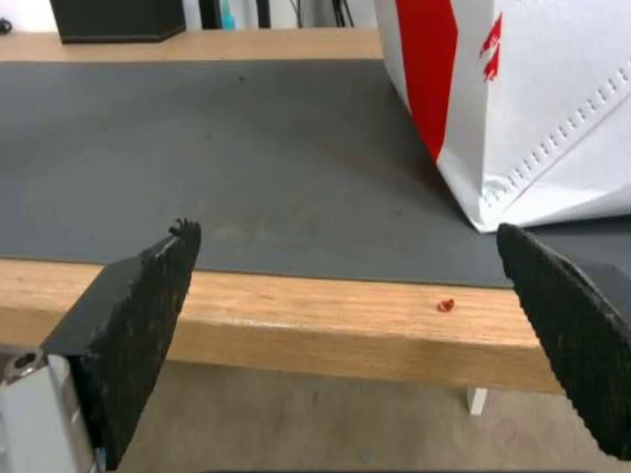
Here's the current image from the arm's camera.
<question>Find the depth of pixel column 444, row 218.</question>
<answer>9.5 in.</answer>
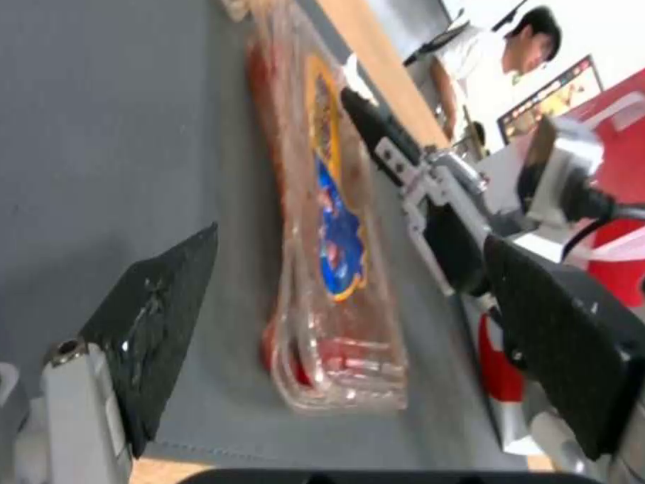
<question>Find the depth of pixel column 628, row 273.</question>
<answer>12.7 in.</answer>
